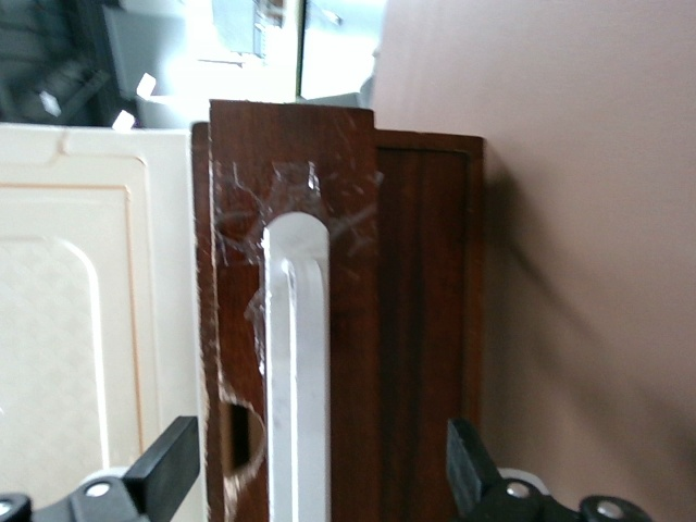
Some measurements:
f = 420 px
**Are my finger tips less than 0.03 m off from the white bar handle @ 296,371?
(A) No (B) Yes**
(B)

